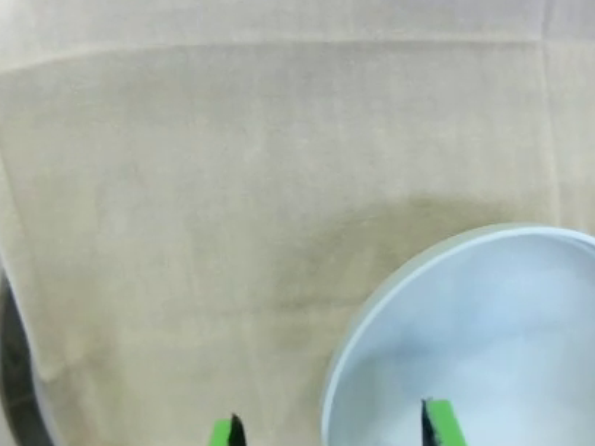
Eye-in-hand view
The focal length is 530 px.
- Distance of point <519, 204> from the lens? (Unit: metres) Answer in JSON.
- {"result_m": 0.187}
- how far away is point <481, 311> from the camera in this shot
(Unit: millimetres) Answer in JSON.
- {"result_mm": 174}
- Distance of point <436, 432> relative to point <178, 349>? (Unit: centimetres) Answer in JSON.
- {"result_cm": 10.0}
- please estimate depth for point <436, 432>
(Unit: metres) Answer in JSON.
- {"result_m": 0.114}
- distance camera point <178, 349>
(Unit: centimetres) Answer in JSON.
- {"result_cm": 18.0}
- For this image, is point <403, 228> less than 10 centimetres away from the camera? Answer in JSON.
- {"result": false}
